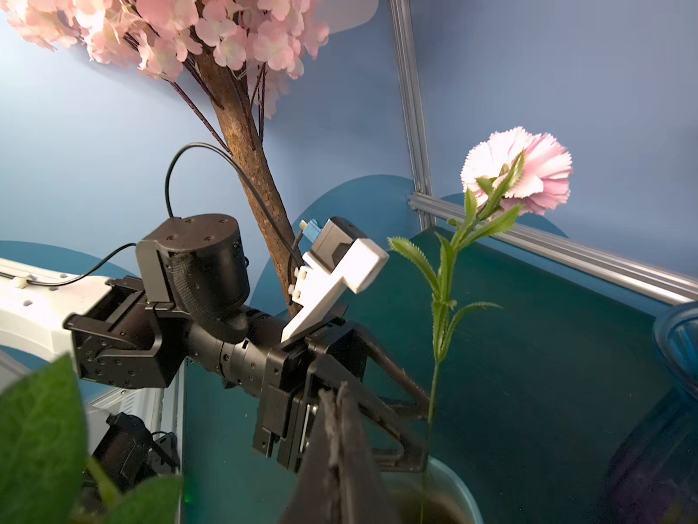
- If I wanted my jaws lined up with the vase at pixel (678, 477), how far would I slide sideways in millimeters?
= right: 276
- What's the image-vertical offset of the vase at pixel (678, 477) from the gripper's line in the wrist camera in millimeters?
= down: 169
